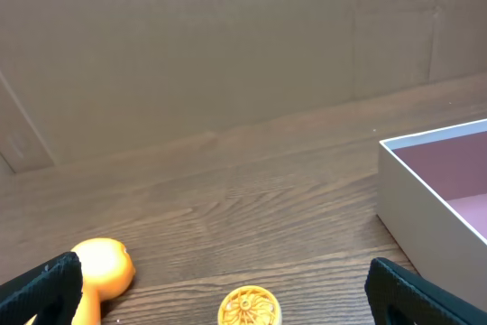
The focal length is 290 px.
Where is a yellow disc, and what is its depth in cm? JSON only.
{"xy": [250, 308], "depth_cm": 23.5}
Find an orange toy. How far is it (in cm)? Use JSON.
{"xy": [100, 265], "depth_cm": 27.8}
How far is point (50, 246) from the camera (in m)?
0.403
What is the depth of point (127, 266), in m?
0.295
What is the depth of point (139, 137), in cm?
62.0
